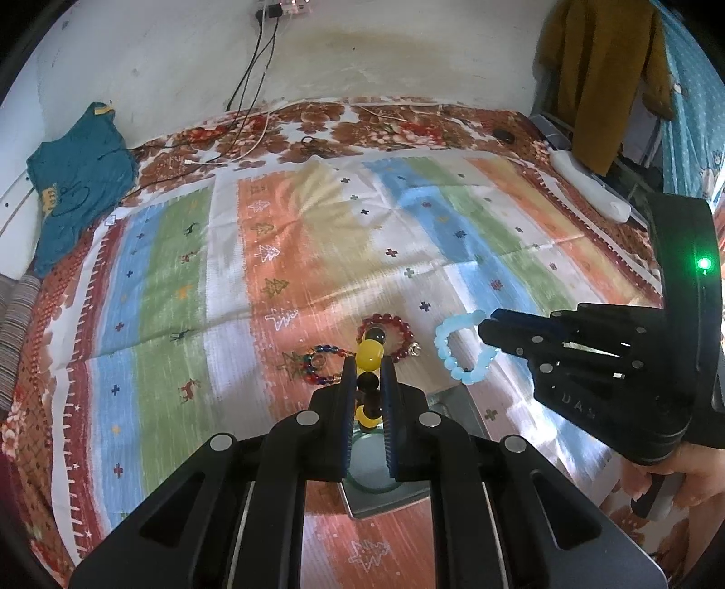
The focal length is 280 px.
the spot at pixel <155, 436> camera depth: 8.8 inches
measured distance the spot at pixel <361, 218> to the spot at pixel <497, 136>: 31.2 inches
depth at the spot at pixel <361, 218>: 19.2 inches
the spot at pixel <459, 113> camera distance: 34.5 inches
